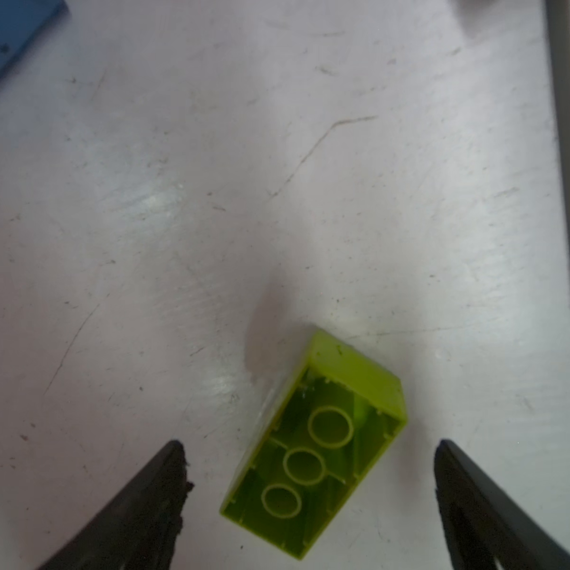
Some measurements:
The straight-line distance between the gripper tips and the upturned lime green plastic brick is 8 mm.
